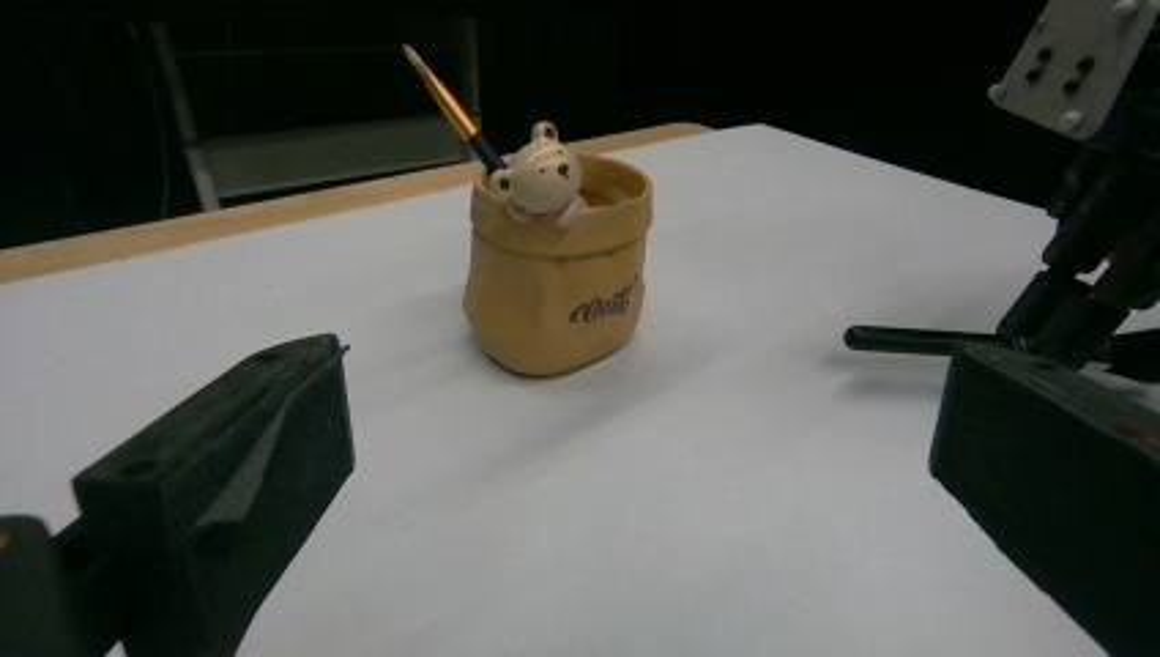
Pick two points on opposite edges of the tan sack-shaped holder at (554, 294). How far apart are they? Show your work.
True size ≈ 7.4 cm
Opposite edges: (472, 258), (641, 271)
Size in pixels = √((641 - 472)² + (271 - 258)²) = 169 px
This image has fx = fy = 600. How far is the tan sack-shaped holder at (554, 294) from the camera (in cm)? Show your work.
Distance = focal length × true size / size in pixels = 600 × 7.4 / 169 = 26.3 cm
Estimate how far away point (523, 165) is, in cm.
21.0
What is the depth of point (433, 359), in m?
0.273
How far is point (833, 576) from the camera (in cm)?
18.9
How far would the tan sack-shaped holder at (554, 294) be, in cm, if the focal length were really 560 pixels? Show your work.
Distance = focal length × true size / size in pixels = 560 × 7.4 / 169 = 24.5 cm
